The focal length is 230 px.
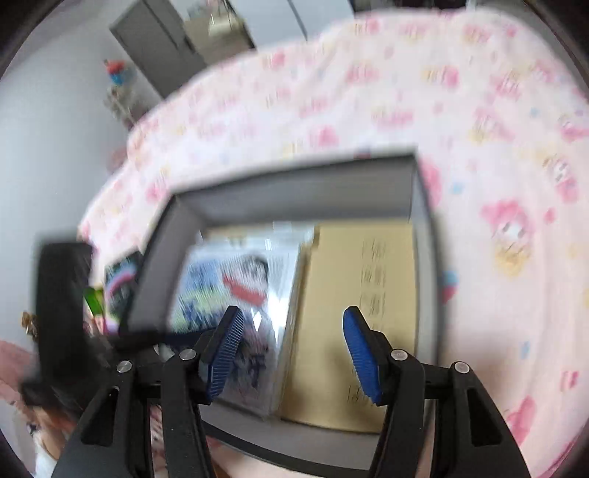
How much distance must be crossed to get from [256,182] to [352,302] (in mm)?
154

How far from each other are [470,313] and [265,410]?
205 millimetres

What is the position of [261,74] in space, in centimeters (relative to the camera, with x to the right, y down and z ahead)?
(-9.4, -56.1, 55.4)

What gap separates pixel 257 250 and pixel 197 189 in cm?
10.8

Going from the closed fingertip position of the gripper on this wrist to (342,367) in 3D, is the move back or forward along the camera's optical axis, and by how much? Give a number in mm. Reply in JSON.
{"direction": "forward", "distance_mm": 50}

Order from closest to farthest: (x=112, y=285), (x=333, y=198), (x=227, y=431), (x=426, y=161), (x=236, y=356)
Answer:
(x=227, y=431) < (x=236, y=356) < (x=333, y=198) < (x=426, y=161) < (x=112, y=285)

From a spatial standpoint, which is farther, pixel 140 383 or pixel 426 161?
pixel 426 161

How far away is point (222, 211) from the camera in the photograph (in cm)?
28.7

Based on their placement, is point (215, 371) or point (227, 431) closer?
point (215, 371)

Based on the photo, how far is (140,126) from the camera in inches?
33.37

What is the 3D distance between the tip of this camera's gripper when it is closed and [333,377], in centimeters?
9.7

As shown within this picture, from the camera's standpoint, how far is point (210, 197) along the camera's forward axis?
0.265 meters

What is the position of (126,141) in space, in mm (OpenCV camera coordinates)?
(-1759, -1179, 1728)

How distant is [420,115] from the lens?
0.996 feet

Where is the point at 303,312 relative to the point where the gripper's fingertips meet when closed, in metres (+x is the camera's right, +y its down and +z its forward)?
(0.011, 0.022, 0.085)

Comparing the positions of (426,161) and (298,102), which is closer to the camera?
(426,161)

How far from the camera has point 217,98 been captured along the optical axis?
60.8cm

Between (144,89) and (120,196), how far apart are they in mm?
2287

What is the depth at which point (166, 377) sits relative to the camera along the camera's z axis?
0.201 ft

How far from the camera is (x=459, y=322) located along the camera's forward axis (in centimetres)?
15.5

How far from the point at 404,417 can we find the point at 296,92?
63.7 cm

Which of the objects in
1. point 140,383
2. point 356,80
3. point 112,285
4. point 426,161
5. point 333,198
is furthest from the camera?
point 356,80

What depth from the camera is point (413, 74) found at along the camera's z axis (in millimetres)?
335

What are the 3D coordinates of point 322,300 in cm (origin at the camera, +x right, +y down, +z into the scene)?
(3.0, 4.7, 21.4)

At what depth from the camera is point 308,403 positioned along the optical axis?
17.3cm

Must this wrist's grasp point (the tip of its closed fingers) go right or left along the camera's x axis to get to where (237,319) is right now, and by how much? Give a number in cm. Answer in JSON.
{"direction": "left", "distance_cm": 2.9}

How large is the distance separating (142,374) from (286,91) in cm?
65.6
